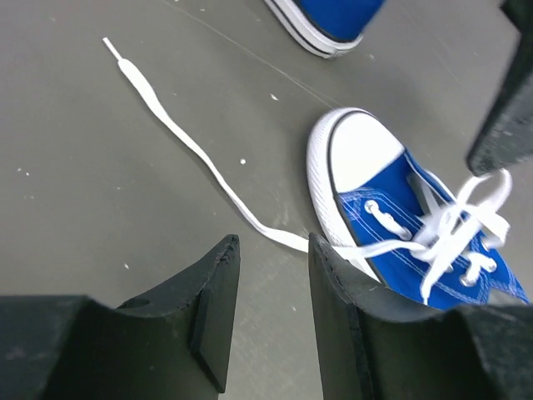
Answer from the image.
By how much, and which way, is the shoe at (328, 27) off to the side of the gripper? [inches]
right by 1.7
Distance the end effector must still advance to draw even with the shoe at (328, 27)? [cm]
18.7
